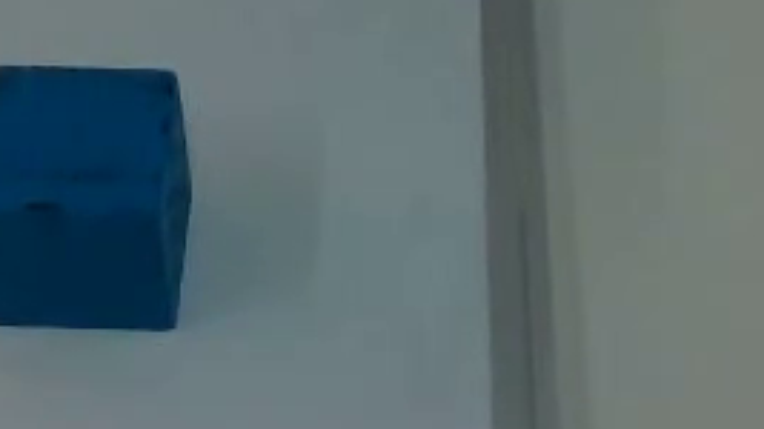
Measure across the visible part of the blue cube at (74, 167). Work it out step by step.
Real span ≈ 6.7 cm
Edge pixels: (70, 326), (78, 69)
Span in pixels = √((78 - 70)² + (326 - 69)²) = 257 px
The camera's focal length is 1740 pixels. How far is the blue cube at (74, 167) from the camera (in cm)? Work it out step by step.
Distance = focal length · real span / span in pixels = 1740 · 6.7 / 257 = 45.4 cm
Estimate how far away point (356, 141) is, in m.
0.50
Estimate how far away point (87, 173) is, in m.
0.42
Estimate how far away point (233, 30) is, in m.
0.53
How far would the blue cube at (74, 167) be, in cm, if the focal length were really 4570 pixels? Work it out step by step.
Distance = focal length · real span / span in pixels = 4570 · 6.7 / 257 = 119.1 cm
